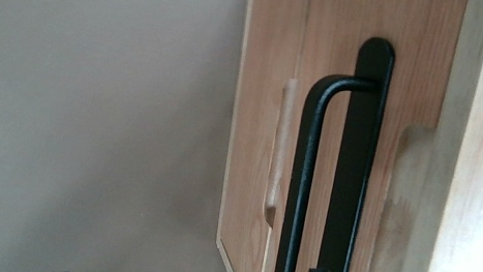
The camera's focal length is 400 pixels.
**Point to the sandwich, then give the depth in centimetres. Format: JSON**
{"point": null, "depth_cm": null}

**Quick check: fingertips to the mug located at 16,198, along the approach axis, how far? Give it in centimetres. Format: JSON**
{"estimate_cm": null}

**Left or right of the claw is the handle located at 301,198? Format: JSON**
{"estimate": "right"}

